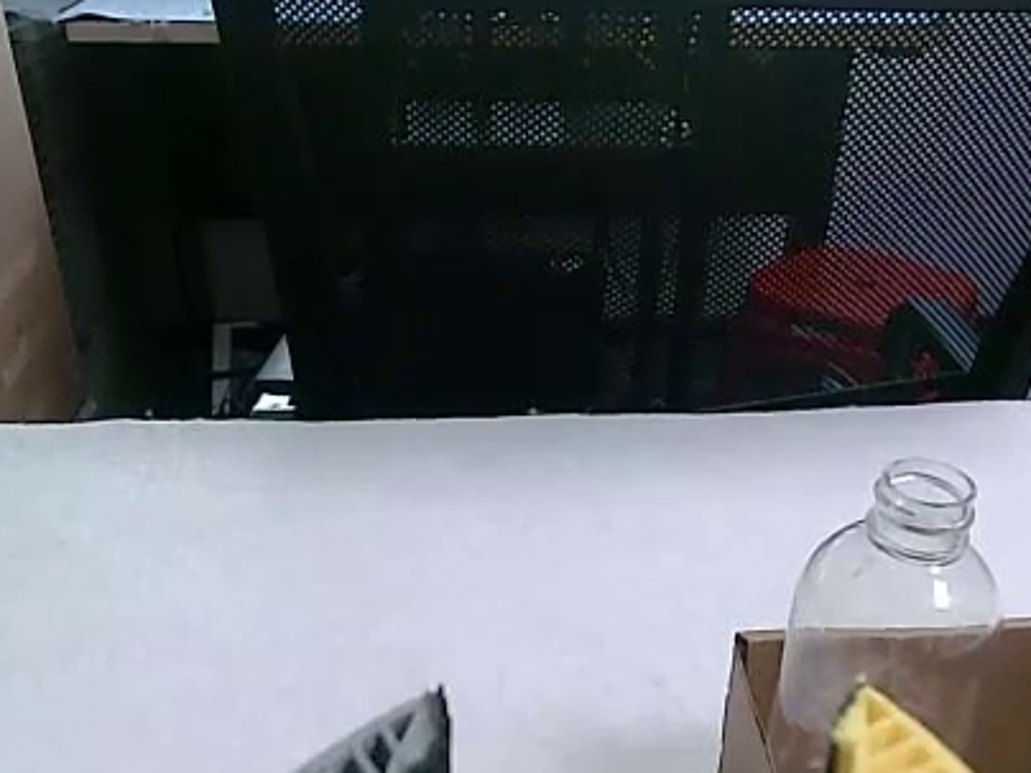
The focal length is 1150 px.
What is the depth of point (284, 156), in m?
0.625
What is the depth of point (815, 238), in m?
0.653
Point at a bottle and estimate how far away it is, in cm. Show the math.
Pixel: (891, 616)
Edge pixels: (792, 615), (979, 655)
Apparent size = sqrt((979 - 792)**2 + (655 - 615)**2) = 191 px
Physical size ~ 3.9 cm
Distance from the camera = focal length * physical size / apparent size = 1150 * 3.9 / 191 = 23.5 cm
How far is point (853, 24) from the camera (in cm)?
56.3
